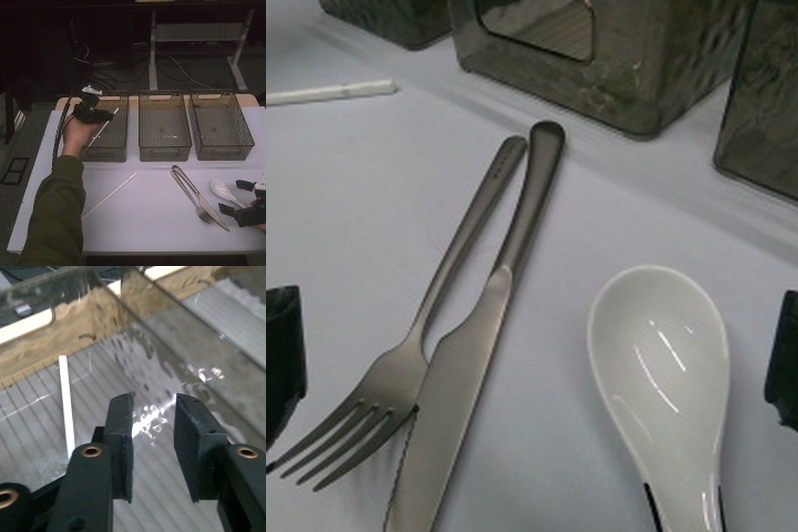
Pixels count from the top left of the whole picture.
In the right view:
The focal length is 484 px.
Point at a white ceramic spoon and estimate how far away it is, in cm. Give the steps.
Location: (659, 356)
Edges: (604, 399), (728, 399)
Apparent span = 728 - 604 = 124 px
True span ~ 3.5 cm
Depth = focal length * true span / apparent span = 484 * 3.5 / 124 = 13.7 cm
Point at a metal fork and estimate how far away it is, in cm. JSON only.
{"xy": [404, 369], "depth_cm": 16.9}
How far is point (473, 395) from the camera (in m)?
0.159
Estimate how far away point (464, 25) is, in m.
0.285
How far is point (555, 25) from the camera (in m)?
0.339
